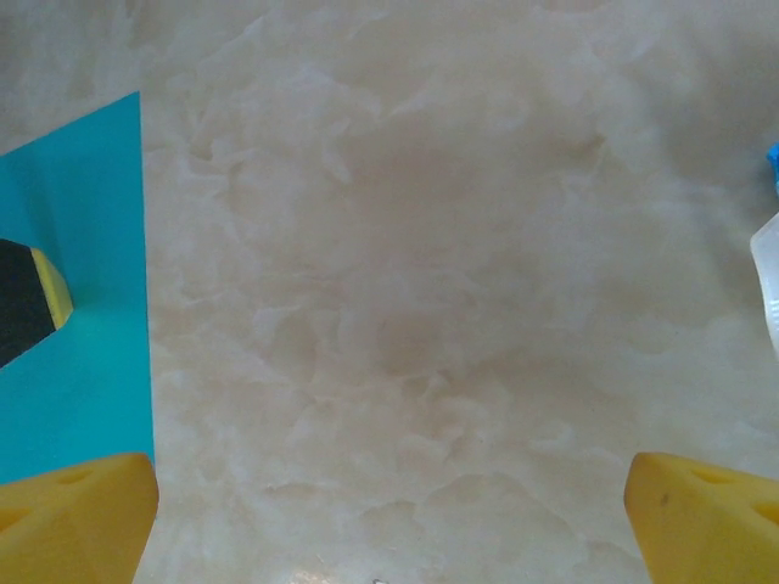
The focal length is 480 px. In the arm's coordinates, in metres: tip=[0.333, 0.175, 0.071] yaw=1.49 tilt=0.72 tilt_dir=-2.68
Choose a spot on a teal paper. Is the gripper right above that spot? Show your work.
Teal paper: pixel (77, 392)
Going straight down, the gripper lands at: (472, 437)
Gap right in the image ≈ -0.186 m
Gap up in the image ≈ 0.011 m
Image right, in the arm's axes = (cos(yaw), sin(yaw)) = (cos(1.49), sin(1.49)) = (0.081, 0.997)
Image up, in the arm's axes = (-sin(yaw), cos(yaw)) = (-0.997, 0.081)
Move = gap right · image right + gap up · image up = -0.186 · (0.081, 0.997) + 0.011 · (-0.997, 0.081) = (-0.026, -0.185) m
Target = tip + move = (0.333, 0.175) + (-0.026, -0.185) = (0.307, -0.010) m
Distance to move = √((-0.026)² + (-0.185)²) = 0.187 m
Lined up (within 0.02 m)? 0.187 ≥ 0.02, so no
